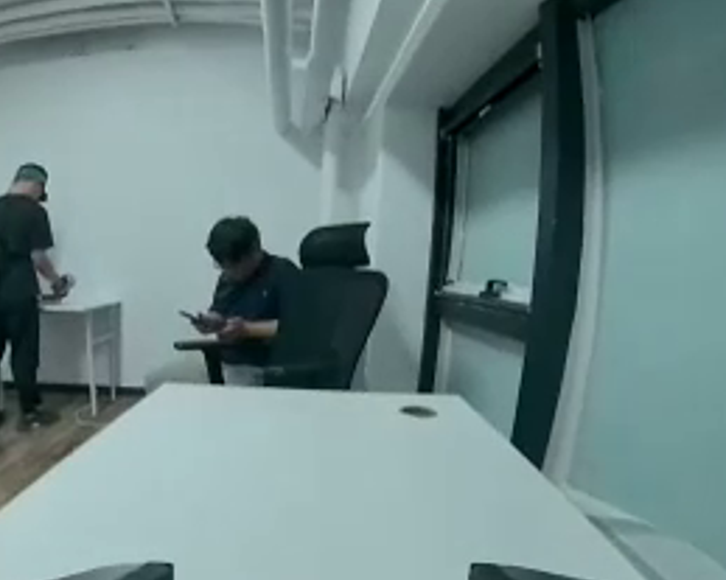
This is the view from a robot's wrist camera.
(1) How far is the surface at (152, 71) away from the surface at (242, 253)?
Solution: Roughly 2.06 metres
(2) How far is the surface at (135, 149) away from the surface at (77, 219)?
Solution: Roughly 0.67 metres
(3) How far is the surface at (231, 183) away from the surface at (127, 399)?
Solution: Roughly 1.75 metres
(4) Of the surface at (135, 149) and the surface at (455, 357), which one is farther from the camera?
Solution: The surface at (135, 149)
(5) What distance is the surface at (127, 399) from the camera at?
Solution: Roughly 2.75 metres
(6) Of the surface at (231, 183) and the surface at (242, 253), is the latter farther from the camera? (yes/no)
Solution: No
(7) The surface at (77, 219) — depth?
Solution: Roughly 2.71 metres
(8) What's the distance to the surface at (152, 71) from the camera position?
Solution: Roughly 2.77 metres
